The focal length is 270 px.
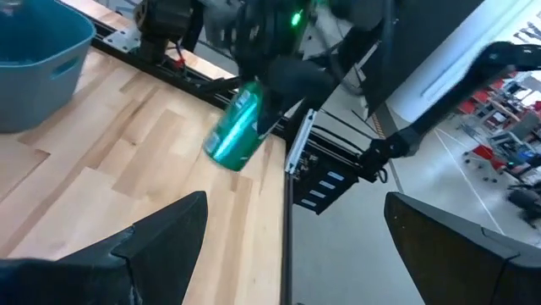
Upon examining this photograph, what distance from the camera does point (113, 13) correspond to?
2.212 feet

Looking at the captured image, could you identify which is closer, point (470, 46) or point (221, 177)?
point (221, 177)

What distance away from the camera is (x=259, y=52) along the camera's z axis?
0.30 meters

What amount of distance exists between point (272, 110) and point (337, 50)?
0.957 ft

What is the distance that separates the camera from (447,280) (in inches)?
2.94

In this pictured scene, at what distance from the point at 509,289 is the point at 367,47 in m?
0.54

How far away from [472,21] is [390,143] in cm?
387.3

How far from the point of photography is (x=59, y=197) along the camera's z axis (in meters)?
0.34

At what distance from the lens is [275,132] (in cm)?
68.2

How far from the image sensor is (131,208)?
0.37m

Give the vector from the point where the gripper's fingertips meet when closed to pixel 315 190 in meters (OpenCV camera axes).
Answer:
(0.111, 0.080, 0.666)

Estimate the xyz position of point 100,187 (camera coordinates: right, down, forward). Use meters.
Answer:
(-0.235, 0.044, 0.370)

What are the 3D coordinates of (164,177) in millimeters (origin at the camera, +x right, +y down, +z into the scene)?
(-172, 36, 434)

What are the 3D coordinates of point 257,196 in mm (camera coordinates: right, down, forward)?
(-29, 76, 511)

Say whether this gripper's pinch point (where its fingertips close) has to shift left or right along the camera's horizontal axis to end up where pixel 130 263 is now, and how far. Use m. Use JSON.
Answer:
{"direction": "left", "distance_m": 0.040}

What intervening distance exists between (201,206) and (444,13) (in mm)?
3458

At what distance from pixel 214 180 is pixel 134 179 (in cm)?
12.8

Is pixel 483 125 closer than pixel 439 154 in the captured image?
No

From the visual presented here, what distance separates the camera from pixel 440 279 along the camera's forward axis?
0.08 meters

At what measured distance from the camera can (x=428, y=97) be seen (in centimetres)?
399.7

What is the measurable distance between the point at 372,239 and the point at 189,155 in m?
1.85

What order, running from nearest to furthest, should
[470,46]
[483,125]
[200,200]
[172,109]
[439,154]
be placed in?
[200,200] < [172,109] < [470,46] < [439,154] < [483,125]

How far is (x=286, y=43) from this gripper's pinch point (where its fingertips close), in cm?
23.7

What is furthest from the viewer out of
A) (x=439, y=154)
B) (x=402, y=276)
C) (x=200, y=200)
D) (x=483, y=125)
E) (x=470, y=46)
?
(x=483, y=125)

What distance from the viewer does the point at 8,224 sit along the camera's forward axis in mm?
293

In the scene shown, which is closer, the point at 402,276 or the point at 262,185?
the point at 262,185

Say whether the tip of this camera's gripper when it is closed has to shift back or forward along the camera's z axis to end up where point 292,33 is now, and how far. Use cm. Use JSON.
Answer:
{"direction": "forward", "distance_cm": 18.7}
